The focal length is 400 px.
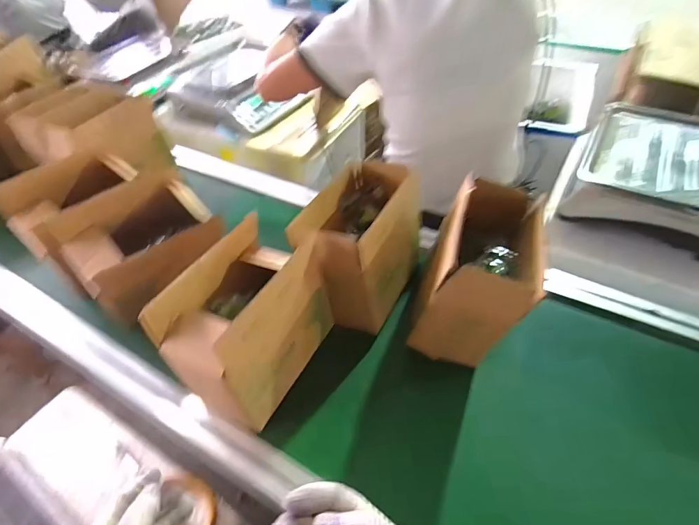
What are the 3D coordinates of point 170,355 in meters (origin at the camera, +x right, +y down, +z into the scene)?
(-0.201, 0.104, 0.446)

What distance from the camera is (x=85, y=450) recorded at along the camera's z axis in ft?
1.807

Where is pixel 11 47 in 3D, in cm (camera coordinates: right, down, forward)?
(-88.6, -56.0, 107.5)

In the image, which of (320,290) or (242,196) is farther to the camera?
(242,196)

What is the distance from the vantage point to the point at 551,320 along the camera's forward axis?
25.40 inches

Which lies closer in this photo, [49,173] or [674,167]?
[49,173]

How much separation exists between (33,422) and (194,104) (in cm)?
89.8

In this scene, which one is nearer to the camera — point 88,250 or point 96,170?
point 88,250

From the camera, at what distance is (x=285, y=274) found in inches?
17.57

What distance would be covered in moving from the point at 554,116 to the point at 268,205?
123.6cm

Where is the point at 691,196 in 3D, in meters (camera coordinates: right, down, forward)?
(0.626, -0.119, 0.746)

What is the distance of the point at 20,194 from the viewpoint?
601 millimetres

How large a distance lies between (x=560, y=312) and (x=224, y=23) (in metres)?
2.215

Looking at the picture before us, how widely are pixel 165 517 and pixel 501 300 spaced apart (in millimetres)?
415

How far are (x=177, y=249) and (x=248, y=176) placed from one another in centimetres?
42.0

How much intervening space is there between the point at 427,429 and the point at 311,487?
16.27 inches

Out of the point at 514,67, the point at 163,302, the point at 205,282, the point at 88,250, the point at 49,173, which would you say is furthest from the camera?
the point at 514,67

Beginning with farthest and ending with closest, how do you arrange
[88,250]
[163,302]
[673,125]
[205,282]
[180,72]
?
[180,72] > [673,125] > [88,250] > [205,282] > [163,302]

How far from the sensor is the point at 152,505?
1.128 feet

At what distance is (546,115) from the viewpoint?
5.201 ft

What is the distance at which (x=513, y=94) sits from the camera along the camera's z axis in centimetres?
72.8

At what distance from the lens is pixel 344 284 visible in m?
0.508

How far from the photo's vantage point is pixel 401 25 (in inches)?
25.73
